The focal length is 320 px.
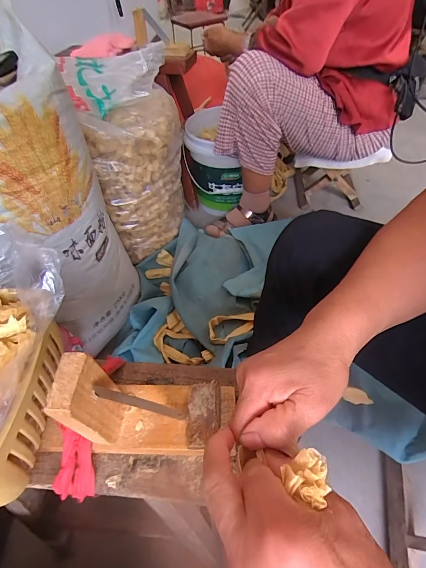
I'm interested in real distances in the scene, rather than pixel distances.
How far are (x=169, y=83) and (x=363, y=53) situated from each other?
1.610ft

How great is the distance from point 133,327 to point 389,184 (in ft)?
3.47

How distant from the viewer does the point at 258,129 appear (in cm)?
75.7

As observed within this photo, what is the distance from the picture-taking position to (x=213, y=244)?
0.83 m

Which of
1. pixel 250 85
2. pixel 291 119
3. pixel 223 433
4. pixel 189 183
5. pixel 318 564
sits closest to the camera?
pixel 318 564

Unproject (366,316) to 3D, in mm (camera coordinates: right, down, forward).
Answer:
(122, 26, 258)

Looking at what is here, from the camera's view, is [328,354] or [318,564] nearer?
[318,564]

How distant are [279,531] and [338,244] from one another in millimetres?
274

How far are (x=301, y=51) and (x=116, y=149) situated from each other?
441 millimetres

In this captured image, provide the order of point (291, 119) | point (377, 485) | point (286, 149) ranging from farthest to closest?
point (286, 149) → point (291, 119) → point (377, 485)

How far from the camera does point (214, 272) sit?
80.3cm

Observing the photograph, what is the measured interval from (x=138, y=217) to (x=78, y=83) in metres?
0.32

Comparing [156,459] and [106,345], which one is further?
[106,345]

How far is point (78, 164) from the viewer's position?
522 mm

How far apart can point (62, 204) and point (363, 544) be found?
52.9 centimetres

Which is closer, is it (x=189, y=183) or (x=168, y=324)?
(x=168, y=324)

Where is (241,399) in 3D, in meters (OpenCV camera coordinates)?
(0.021, 0.083, 0.233)

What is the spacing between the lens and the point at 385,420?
55.6cm

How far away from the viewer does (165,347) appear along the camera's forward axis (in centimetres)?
73.5

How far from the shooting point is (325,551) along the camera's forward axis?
0.15m

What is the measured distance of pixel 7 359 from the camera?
0.856ft

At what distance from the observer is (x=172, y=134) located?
782 mm

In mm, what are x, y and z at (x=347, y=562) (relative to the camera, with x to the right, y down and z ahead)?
(61, 127, 148)
